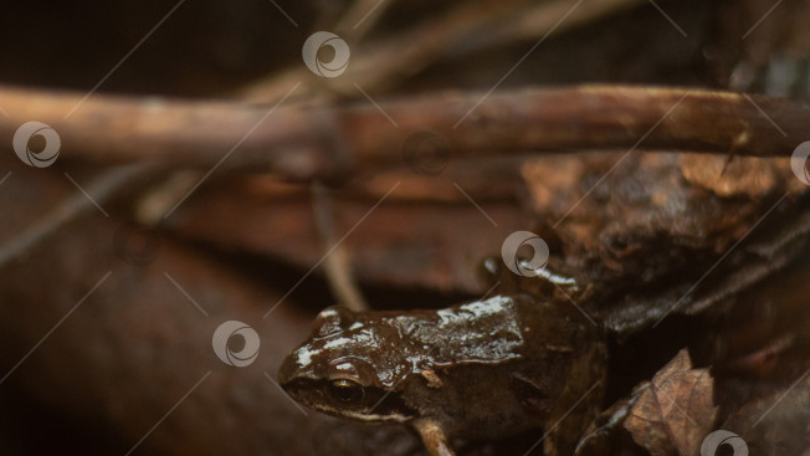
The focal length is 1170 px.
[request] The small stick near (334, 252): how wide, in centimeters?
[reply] Somewhere near 0.4 cm.
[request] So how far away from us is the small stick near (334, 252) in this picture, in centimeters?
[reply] Maybe 18.7 cm.
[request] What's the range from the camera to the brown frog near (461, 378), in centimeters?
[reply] Approximately 16.4 cm.
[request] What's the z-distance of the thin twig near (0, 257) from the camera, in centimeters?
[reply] Its depth is about 20.4 cm.
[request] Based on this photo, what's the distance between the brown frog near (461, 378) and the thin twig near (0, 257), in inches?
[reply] My estimate is 3.4 in.
